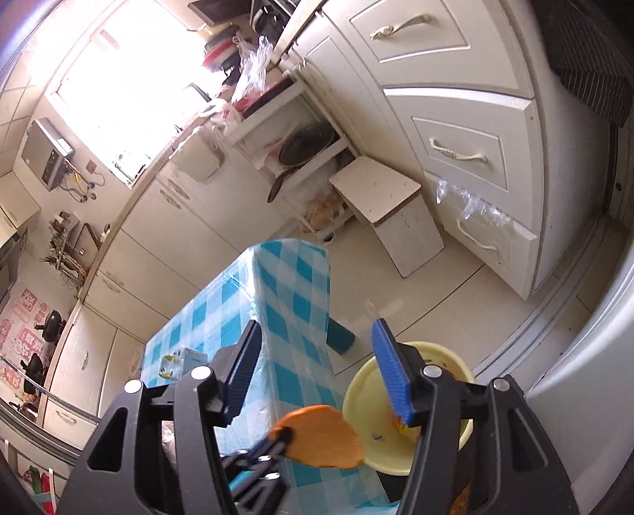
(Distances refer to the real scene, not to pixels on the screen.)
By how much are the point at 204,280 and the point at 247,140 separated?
0.81 m

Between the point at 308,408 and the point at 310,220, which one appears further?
the point at 310,220

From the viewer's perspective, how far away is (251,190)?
3.576 ft

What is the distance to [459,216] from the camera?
19.49 inches

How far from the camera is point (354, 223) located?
1.04 metres

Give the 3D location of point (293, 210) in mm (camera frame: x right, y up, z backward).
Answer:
(-103, 232, -1013)

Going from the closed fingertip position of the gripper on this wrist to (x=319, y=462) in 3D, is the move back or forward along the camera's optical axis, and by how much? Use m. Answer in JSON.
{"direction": "forward", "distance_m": 0.040}

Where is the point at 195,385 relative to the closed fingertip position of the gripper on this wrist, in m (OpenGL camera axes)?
(-0.042, -0.004, 0.061)

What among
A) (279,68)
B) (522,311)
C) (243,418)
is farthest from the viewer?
(279,68)

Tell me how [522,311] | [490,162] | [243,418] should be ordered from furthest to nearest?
[522,311] → [490,162] → [243,418]

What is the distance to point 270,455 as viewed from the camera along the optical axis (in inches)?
6.27

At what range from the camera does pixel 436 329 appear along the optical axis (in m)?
0.59

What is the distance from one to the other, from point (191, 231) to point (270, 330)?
99.4cm

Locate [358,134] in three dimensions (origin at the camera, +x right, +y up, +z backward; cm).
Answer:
(14.0, 45.2, -74.9)

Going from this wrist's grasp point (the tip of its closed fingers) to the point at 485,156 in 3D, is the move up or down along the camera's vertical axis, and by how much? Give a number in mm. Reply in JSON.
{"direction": "up", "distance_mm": 200}

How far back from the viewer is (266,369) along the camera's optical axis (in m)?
0.29

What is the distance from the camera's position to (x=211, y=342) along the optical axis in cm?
39.1

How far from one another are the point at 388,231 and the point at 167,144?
1.55 m

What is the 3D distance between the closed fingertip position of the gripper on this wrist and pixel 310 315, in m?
0.43

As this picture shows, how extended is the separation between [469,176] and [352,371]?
58.4 cm

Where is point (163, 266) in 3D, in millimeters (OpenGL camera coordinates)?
(-866, -4, -1177)

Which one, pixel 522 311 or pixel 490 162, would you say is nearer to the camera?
pixel 490 162

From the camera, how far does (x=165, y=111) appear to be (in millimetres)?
1159

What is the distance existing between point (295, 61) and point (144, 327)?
1759mm

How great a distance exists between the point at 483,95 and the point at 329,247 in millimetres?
883

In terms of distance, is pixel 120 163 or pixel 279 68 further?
pixel 120 163

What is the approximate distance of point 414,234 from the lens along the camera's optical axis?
656 mm
